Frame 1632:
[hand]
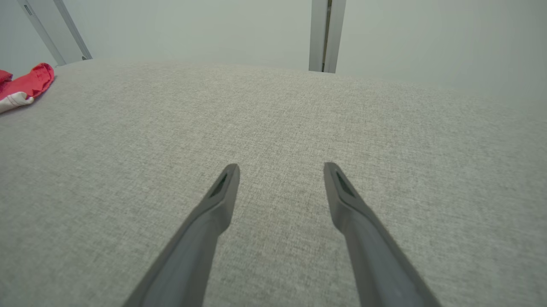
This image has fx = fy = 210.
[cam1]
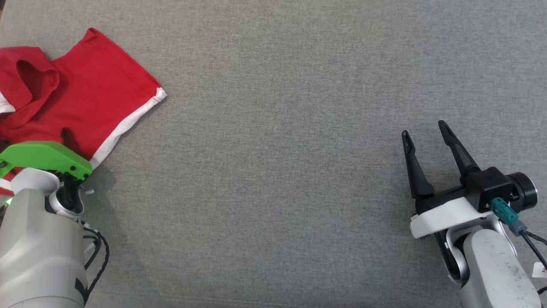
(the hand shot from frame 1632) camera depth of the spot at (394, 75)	21.0 in
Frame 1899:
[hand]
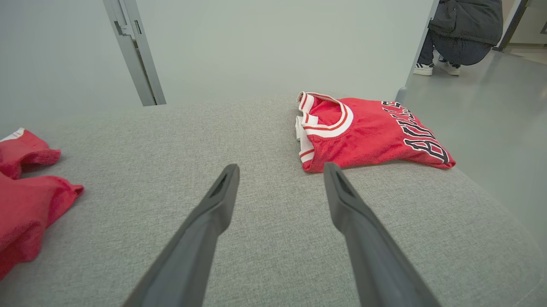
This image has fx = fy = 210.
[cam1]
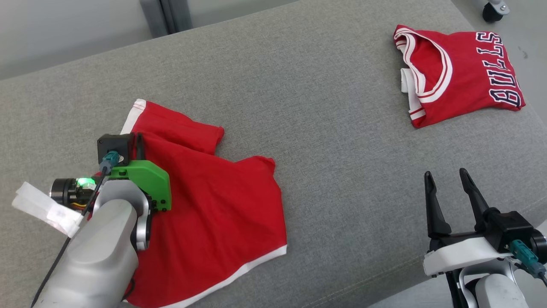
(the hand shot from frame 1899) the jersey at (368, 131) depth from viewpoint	11.4 in
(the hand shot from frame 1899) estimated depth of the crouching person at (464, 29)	63.5 in
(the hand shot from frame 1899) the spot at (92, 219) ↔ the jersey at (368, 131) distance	13.2 in
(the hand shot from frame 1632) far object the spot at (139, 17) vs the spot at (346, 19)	The spot at (139, 17)
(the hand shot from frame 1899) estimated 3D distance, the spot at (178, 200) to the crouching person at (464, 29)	94.6 in
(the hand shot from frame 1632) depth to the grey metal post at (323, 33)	21.1 in
